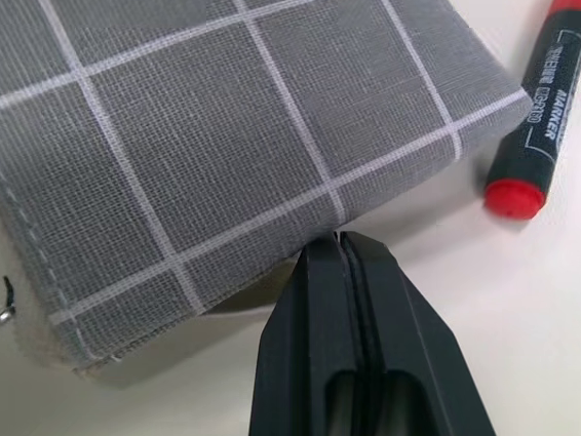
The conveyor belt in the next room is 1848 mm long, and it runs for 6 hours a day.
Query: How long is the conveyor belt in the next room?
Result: 1848 mm
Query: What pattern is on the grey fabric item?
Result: It has a grid of thin white lines crossing each other.
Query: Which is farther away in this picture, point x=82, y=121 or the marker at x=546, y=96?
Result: the marker at x=546, y=96
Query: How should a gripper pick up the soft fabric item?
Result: It should pinch a edge or fold of the fabric firmly and lift slowly so that it doesn't slip.
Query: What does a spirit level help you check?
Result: It helps you check whether a surface is perfectly horizontal or vertical.
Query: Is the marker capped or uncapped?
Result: The marker's red cap end is closed, with no writing tip showing.
